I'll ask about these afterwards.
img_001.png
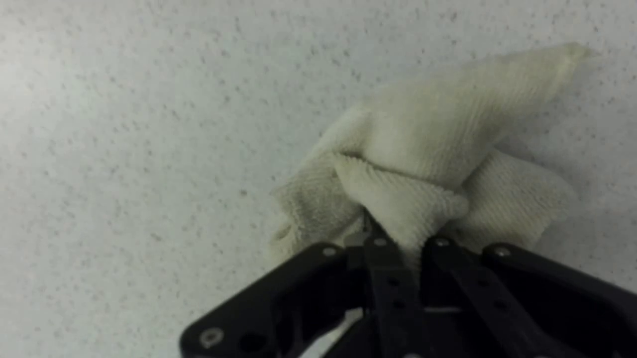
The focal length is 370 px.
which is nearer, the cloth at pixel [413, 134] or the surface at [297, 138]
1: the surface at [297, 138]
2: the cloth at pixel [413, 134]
2: the cloth at pixel [413, 134]
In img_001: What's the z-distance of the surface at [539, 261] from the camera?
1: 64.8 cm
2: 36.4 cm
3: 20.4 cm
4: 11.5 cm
4: 11.5 cm
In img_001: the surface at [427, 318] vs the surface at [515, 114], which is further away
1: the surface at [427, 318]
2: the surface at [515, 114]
2: the surface at [515, 114]
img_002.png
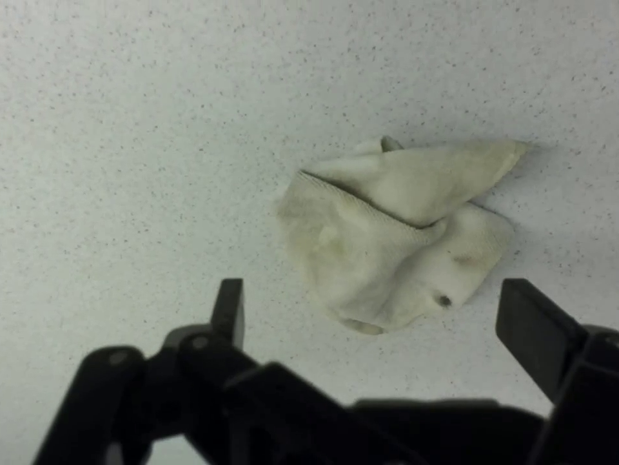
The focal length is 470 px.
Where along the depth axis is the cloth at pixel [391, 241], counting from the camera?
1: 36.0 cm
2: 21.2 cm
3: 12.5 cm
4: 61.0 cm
1: 36.0 cm
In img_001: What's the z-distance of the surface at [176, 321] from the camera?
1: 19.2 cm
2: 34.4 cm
1: 19.2 cm
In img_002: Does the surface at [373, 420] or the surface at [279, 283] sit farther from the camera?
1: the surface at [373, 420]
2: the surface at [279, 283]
2: the surface at [279, 283]
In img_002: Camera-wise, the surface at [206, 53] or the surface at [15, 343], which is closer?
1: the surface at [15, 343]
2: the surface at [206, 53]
2: the surface at [206, 53]
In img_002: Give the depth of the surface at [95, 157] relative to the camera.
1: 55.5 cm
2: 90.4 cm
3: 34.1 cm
3: 34.1 cm
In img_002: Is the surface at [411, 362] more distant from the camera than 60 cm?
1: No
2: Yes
1: No
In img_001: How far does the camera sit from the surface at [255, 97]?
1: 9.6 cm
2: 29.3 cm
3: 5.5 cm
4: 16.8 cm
4: 16.8 cm
